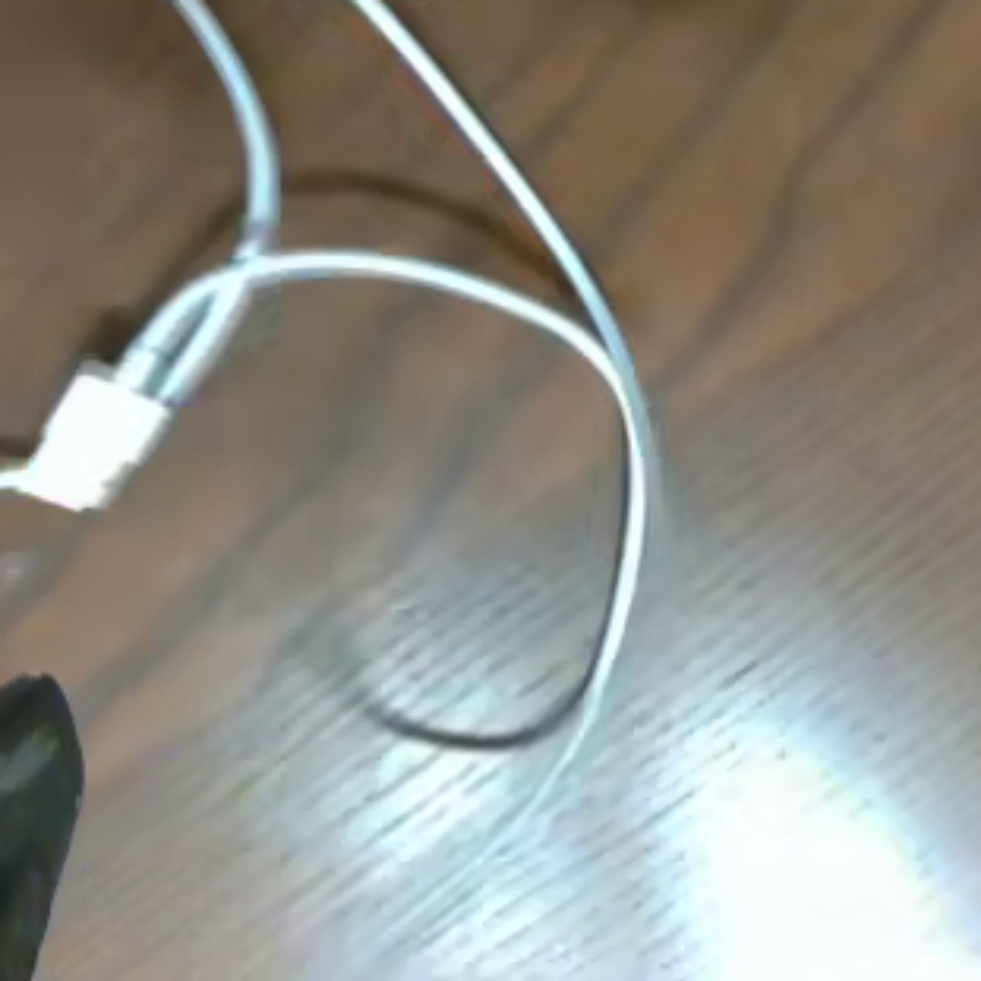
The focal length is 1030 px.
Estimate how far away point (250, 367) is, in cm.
18.0
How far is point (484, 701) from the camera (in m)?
0.199
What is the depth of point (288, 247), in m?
0.175
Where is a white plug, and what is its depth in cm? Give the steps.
Location: (102, 430)
Edges: (51, 420), (127, 470)
Apparent span = √((127 − 51)² + (470 − 420)²) = 91 px
Actual span ≈ 1.5 cm
Depth = focal length × actual span / apparent span = 1030 × 1.5 / 91 = 17.0 cm
